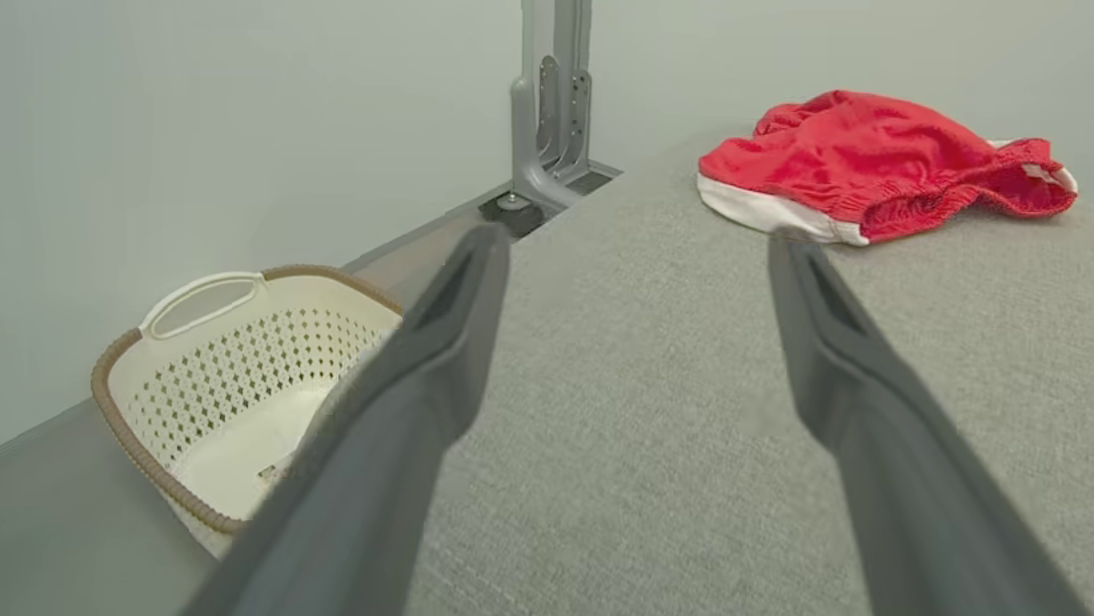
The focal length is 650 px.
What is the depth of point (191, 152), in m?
0.531
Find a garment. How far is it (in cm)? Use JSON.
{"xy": [884, 166], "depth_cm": 43.3}
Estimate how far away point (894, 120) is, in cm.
44.3
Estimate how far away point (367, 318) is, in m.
0.596
